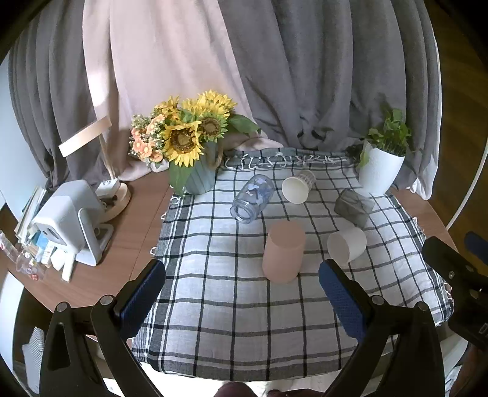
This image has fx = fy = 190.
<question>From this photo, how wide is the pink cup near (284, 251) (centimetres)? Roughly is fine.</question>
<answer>6</answer>
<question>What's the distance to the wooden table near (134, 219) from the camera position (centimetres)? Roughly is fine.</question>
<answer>48</answer>
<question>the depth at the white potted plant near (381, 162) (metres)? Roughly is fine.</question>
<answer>0.40</answer>
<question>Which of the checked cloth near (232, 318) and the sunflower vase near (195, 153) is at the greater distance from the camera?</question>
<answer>sunflower vase</answer>
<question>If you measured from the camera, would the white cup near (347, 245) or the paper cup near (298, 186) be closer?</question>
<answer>white cup</answer>
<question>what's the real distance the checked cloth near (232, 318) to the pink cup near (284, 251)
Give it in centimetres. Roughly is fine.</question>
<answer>15</answer>
